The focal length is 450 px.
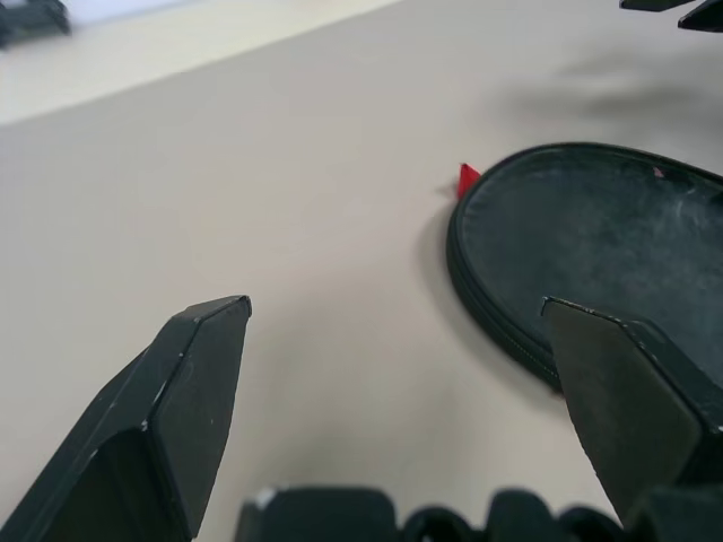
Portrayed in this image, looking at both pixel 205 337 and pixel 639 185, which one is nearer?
pixel 205 337

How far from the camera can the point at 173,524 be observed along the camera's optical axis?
6.5 centimetres

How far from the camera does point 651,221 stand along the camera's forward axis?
0.24m

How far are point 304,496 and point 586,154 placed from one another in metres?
0.29

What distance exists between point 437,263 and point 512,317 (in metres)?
0.07

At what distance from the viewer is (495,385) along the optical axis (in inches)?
7.46

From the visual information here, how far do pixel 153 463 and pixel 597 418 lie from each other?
0.242 feet

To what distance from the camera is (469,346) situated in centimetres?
20.6

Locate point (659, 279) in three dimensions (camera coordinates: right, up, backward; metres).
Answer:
(0.144, -0.002, -0.215)

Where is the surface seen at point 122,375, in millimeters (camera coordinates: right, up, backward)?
(-35, -15, -65)

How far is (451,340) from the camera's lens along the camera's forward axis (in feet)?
0.68

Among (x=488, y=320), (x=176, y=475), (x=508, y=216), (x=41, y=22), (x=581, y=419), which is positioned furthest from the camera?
(x=41, y=22)

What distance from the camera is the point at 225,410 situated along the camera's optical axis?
0.267 ft

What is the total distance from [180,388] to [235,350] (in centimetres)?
2.5

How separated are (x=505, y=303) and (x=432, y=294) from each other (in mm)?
42

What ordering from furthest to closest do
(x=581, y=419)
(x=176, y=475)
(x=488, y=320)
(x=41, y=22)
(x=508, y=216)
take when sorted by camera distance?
1. (x=41, y=22)
2. (x=508, y=216)
3. (x=488, y=320)
4. (x=581, y=419)
5. (x=176, y=475)

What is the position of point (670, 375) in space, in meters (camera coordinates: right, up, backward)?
(0.045, -0.015, -0.065)

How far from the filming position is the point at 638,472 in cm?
6.9

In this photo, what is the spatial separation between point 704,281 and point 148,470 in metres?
0.25

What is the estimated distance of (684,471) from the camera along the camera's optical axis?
0.202 feet

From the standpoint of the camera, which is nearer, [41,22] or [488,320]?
[488,320]

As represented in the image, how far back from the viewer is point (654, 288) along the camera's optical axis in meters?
0.21
